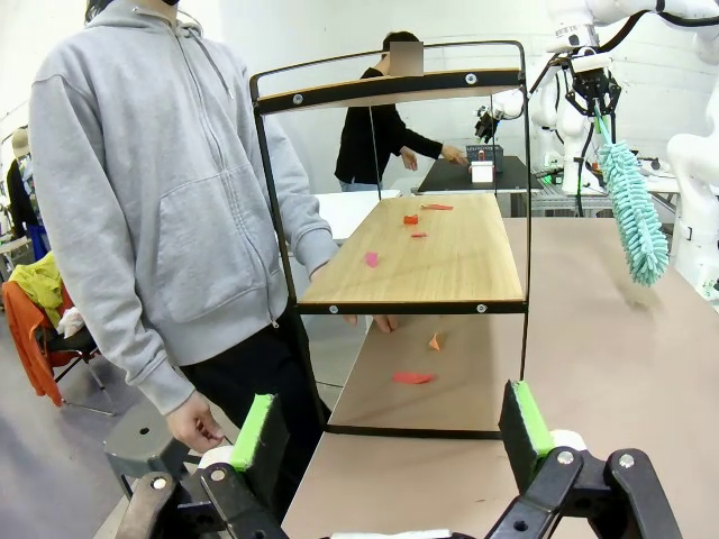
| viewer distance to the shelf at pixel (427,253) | 432 mm. |
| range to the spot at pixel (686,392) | 364 mm. |
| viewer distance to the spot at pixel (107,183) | 417 mm. |
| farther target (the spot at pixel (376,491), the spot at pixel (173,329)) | The spot at pixel (173,329). |
